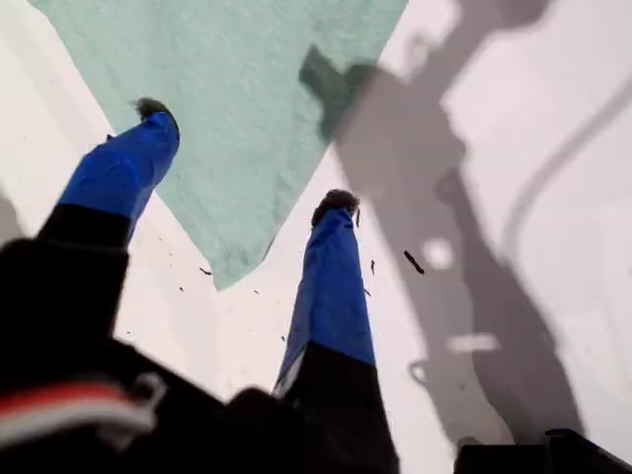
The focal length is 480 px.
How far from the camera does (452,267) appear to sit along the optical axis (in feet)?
0.868

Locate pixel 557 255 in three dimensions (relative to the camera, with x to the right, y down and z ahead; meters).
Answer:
(0.119, 0.009, 0.238)

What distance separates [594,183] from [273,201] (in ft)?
0.571

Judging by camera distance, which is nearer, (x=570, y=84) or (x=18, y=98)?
(x=570, y=84)

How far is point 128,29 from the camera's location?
31.1 cm

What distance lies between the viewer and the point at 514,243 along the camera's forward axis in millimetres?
246

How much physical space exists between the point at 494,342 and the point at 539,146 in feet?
0.352

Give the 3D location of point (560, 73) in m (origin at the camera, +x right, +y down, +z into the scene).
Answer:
(0.109, -0.072, 0.215)

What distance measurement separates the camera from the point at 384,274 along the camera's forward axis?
0.934ft

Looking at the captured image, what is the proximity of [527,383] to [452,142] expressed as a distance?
0.137m

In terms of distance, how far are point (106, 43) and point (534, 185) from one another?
0.917ft

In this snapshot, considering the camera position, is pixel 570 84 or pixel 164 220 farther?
pixel 164 220

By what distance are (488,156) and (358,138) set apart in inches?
2.68

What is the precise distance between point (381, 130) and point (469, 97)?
4.7 cm

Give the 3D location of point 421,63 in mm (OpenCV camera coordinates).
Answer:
(53, -85, 239)

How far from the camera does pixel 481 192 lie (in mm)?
246

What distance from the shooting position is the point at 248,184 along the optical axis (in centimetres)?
30.8

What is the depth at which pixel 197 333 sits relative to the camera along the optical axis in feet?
1.228

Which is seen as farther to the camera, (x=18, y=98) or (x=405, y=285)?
(x=18, y=98)

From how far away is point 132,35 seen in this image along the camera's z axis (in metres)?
0.311

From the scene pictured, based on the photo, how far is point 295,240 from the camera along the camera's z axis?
1.009 feet
